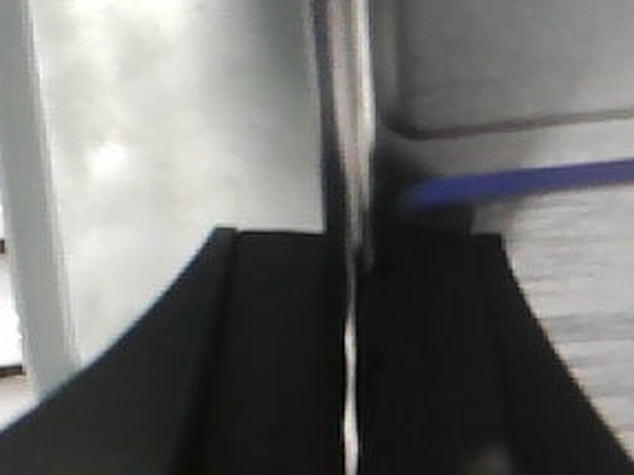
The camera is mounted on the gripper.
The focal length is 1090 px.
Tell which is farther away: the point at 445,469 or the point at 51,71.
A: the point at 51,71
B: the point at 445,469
A: the point at 51,71

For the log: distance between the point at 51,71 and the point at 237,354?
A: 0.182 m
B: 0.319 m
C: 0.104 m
A: 0.182 m

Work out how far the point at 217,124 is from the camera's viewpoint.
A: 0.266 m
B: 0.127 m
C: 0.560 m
A: 0.266 m

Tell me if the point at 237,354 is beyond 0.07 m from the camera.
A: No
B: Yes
B: Yes

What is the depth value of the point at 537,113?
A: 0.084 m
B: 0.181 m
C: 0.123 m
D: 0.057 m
C: 0.123 m

